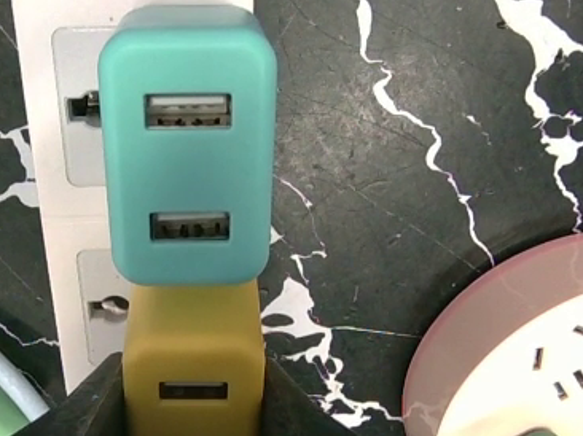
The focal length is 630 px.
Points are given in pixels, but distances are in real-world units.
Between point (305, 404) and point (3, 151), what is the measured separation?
4.30 inches

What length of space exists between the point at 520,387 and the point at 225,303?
0.335 feet

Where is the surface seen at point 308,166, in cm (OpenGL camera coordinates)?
(0.4, 1.4, -17.6)

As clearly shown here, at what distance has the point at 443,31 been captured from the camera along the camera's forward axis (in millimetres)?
168

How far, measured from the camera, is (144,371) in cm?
10.7

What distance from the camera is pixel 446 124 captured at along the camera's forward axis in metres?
0.178

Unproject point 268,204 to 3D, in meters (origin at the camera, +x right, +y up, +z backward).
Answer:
(-0.004, 0.002, -0.098)

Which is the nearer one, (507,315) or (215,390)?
(215,390)

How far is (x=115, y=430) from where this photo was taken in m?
0.090

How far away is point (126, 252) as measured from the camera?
0.315ft

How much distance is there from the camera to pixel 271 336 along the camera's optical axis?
0.639 ft

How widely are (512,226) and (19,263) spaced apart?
0.144 metres

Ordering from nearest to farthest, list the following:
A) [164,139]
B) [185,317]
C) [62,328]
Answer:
[164,139] < [185,317] < [62,328]

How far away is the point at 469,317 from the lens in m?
0.186

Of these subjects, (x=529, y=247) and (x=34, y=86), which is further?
(x=529, y=247)

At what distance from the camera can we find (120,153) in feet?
0.296

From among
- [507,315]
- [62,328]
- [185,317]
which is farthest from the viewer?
[507,315]

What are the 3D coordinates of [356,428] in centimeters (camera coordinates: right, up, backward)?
(2.2, -7.2, -21.4)

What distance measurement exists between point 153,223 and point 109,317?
0.064 metres

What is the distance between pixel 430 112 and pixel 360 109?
1.9 centimetres

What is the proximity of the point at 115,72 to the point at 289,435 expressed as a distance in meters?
0.058

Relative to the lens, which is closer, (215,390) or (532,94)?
(215,390)

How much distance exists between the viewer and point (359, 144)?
0.176 meters
